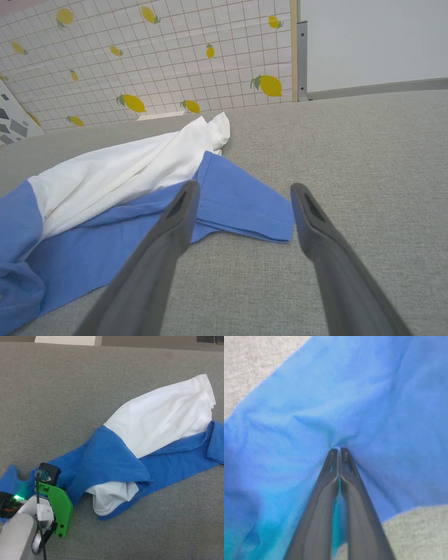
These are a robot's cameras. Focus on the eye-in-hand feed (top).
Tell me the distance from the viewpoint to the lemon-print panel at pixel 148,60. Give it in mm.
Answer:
885
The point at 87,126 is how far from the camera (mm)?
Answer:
1142
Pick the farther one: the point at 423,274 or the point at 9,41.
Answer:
point at 9,41
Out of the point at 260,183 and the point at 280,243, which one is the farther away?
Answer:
point at 260,183
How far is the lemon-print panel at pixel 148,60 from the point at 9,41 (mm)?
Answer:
578
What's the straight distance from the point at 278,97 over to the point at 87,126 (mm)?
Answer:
914
